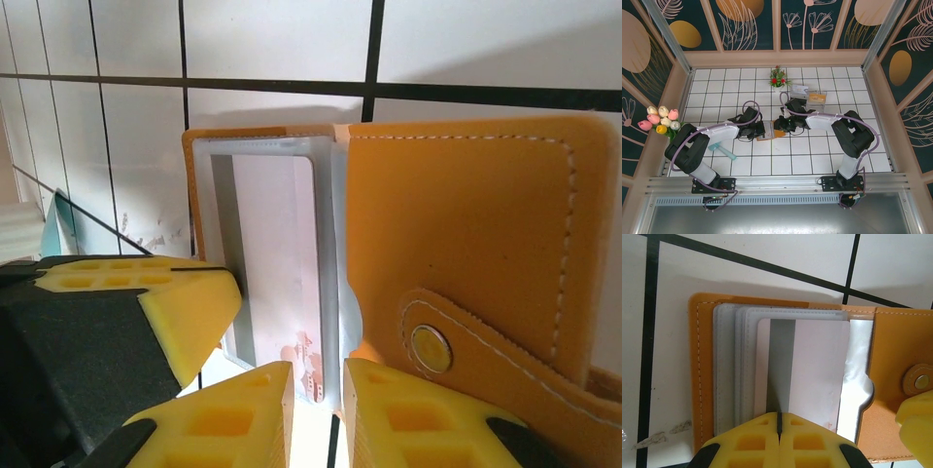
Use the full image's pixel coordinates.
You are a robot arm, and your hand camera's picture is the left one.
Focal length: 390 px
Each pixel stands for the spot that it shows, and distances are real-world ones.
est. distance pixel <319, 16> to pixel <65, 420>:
14.2 cm
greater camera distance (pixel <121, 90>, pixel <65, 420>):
pixel <121, 90>
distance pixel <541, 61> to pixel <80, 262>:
15.7 cm
